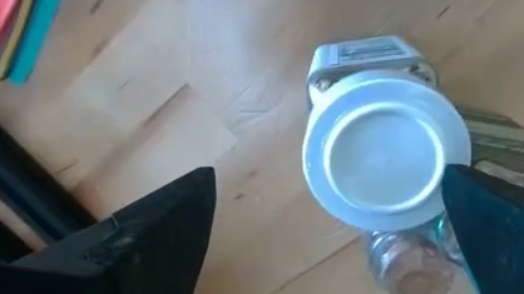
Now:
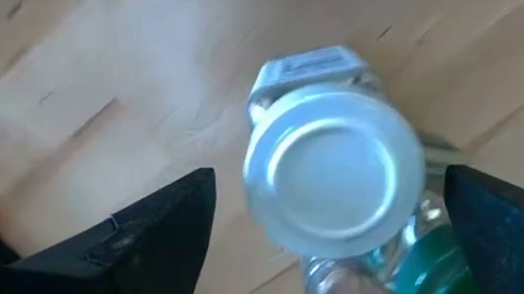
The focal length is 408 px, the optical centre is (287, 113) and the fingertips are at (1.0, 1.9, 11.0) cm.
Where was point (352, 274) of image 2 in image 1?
[416, 246]
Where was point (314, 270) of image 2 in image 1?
[376, 243]
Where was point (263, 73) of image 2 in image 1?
[319, 56]
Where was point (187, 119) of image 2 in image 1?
[252, 101]
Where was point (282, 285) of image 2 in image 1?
[345, 259]
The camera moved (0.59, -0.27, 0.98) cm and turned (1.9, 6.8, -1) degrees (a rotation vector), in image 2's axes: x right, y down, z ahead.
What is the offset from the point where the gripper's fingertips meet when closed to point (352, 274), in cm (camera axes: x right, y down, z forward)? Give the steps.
Match in image 1: (416, 246)
Lens distortion: small
With the camera's turn undone = (416, 246) rotated by (-1.9, -6.8, 1) degrees = (363, 259)
Disparity in y = 259 - 274 = -15 px
Pixels from centre = 259 - 113 = 146 px
Depth = (focal length * move down - pixels from centre * move ahead) / disparity = (408 * (-0.27) - 146 * 0.98) / (-15) = (-110.16 - 143.08) / (-15) = -253.24 / (-15) = 16.9 cm
Right of the camera = (x - centre x) * depth / focal length = (352 - 287) * 16.9 / 408 = 2.7 cm
Down from the camera = (y - centre y) * depth / focal length = (274 - 113) * 16.9 / 408 = 6.7 cm
From the fingertips = (right, down, depth) - fingertips = (2.7, 6.7, 16.9) - (1.0, 1.9, 11.0) = (1.7, 4.8, 5.9) cm
Between the fingers? no
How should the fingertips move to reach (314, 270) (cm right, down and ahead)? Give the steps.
Match in image 1: (376, 243)
Lens distortion: small, but the shift is too small to rely on once the turn is undone
Depth ~ 17.7 cm
Right of the camera = (x - centre x) * depth / focal length = (314 - 287) * 17.7 / 408 = 1.2 cm
Down from the camera = (y - centre y) * depth / focal length = (270 - 113) * 17.7 / 408 = 6.8 cm
From the fingertips = (right, down, depth) - fingertips = (1.2, 6.8, 17.7) - (1.0, 1.9, 11.0) = (0.2, 4.9, 6.7) cm
Between the fingers? no
